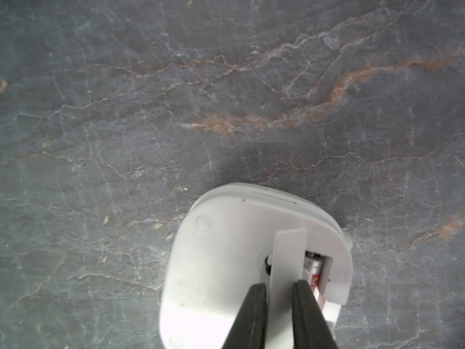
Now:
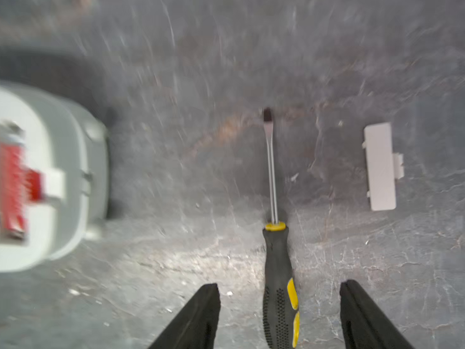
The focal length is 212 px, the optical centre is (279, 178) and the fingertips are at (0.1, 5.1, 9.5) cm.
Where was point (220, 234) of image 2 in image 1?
[423, 327]
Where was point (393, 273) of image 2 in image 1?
out of view
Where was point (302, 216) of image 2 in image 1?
out of view
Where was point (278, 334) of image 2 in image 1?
out of view
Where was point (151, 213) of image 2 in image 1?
[359, 303]
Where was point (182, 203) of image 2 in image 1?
[391, 295]
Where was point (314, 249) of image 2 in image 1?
out of view
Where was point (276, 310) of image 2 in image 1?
out of view
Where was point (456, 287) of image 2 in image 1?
out of view
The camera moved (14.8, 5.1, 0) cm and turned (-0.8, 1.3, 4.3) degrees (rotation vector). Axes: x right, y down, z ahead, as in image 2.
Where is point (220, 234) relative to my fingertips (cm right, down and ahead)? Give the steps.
In image 1: (423, 327)
Lens distortion: small
Corrected for the turn = (423, 327) rotated by (0.8, -1.3, -4.3) degrees = (425, 310)
Parallax in x = 425 - 220 = 205 px
Pixels from centre = 425 - 279 = 146 px
Depth = (focal length * move right - pixels from centre * move ahead) / parallax = (212 * 14.8 - 146 * 0) / 205 = (3137.6 - 0) / 205 = 3137.6 / 205 = 15.3 cm
Right of the camera ≈ -4.2 cm
Down from the camera ≈ 3.7 cm
From the fingertips = (right, down, depth) - fingertips = (-4.2, 3.7, 15.3) - (0.1, 5.1, 9.5) = (-4.3, -1.4, 5.8) cm
Between the fingers? no
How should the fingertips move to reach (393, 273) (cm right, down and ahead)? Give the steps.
In image 1: out of view, so can't triangulate
Estimated depth ≈ 16.7 cm
Right of the camera ≈ 9.0 cm
Down from the camera ≈ 6.9 cm
From the fingertips = (right, down, depth) - fingertips = (9.0, 6.9, 16.7) - (0.1, 5.1, 9.5) = (8.9, 1.8, 7.2) cm
Between the fingers? no
